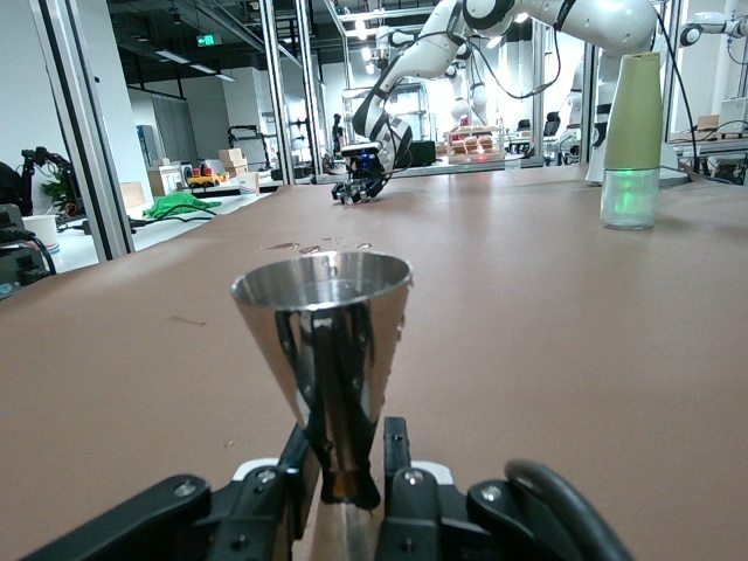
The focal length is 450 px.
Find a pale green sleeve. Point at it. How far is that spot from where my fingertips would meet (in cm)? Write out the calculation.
Where the fingertips would meet: pixel (349, 456), depth ≈ 16.4 cm
Pale green sleeve: pixel (632, 129), depth ≈ 61.0 cm
Ahead = object depth - fingertip depth = 61.0 - 16.4 = 44.6 cm
Right of the fingertips ≈ 35.7 cm
Down from the fingertips ≈ -27.5 cm
Distance = sqrt(ahead^2 + right^2 + down^2) = sqrt(44.6^2 + 35.7^2 + (-27.5)^2) = 63.4 cm
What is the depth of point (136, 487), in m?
0.218
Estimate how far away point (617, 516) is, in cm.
17.9
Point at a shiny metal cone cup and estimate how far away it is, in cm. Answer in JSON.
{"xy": [321, 316], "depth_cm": 9.9}
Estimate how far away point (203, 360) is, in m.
0.350
